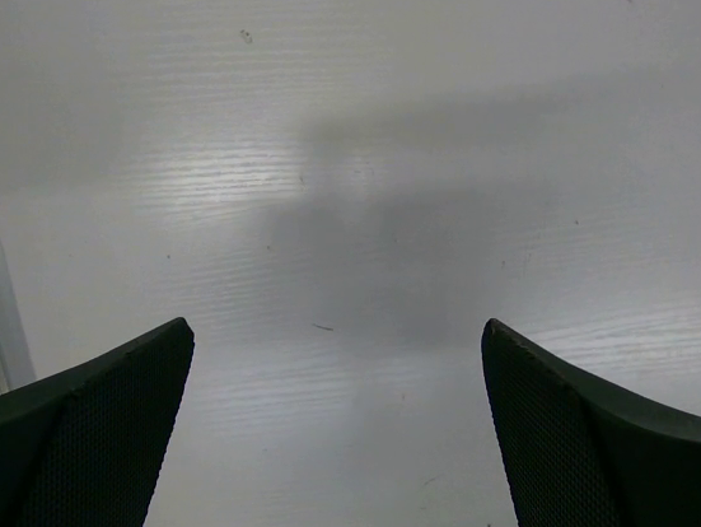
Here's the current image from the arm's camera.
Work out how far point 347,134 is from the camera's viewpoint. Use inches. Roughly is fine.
11in.
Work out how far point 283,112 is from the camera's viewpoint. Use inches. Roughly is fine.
11in.
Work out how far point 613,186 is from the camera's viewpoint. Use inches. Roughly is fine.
12in.
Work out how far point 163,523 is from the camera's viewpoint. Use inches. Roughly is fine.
13in.
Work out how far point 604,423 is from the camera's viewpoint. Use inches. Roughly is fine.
3in.
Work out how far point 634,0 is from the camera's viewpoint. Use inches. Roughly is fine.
11in.
